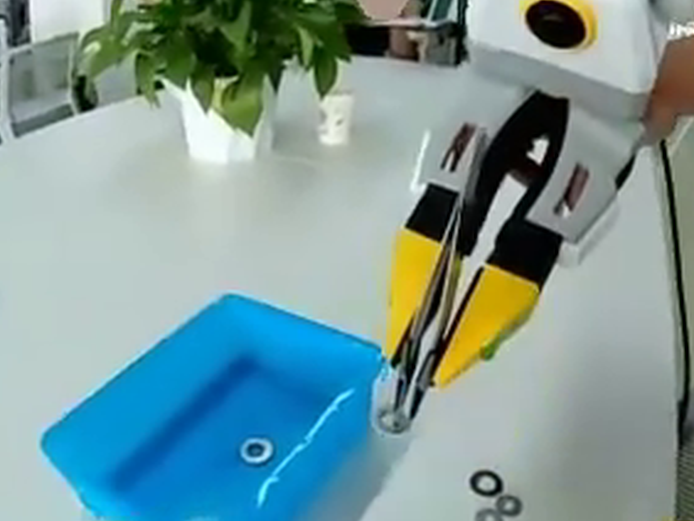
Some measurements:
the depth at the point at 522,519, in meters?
0.25 m.
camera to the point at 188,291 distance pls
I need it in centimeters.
44 cm.
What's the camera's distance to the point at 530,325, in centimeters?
41 cm.
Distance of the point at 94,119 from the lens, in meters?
1.01 m.
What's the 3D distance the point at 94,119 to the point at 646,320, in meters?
1.08 m.
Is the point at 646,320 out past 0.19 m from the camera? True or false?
True.
